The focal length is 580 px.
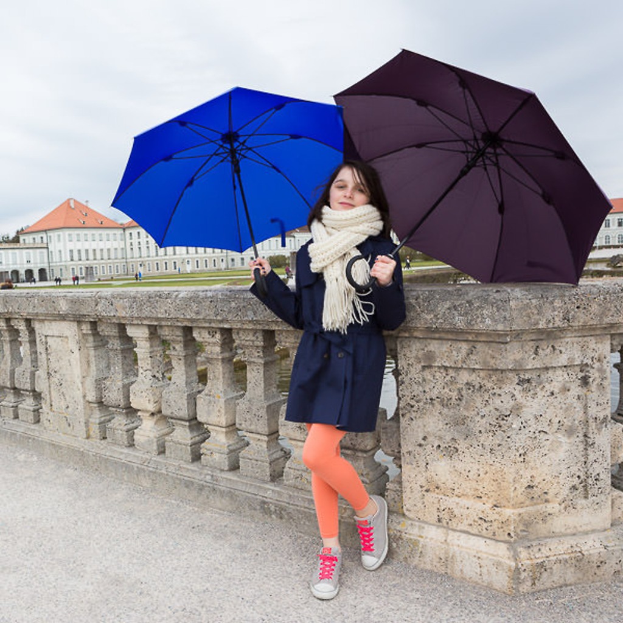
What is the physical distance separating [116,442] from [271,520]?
4.60 ft

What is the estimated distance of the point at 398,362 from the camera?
2.68 m

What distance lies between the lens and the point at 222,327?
324 centimetres

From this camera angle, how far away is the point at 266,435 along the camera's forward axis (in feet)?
10.6

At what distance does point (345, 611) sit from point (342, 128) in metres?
2.17

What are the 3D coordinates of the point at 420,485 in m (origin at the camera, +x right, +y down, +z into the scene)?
(0.50, 0.81, 2.70)

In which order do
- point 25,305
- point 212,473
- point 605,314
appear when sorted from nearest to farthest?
point 605,314
point 212,473
point 25,305

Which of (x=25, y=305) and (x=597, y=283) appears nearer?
(x=597, y=283)

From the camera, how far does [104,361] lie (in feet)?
13.3

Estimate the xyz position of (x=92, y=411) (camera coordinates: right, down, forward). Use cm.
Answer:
(-154, 70, 408)

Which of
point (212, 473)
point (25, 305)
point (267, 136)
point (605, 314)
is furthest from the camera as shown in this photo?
point (25, 305)

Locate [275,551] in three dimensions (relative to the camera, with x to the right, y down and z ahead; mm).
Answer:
(-179, 1185, 2865)

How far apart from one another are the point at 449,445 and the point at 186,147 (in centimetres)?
194

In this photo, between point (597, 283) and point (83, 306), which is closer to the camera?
point (597, 283)

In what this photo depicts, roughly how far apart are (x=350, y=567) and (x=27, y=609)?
1408 millimetres

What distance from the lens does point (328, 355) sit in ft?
8.25

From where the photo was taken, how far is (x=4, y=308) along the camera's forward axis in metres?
4.52

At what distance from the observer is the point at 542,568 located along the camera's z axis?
2.42 m

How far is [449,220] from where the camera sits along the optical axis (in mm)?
2758

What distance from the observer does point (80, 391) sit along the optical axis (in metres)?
4.05

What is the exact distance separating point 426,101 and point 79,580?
2.64 metres

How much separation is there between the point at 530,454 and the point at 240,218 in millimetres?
1846

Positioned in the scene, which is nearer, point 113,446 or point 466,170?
point 466,170
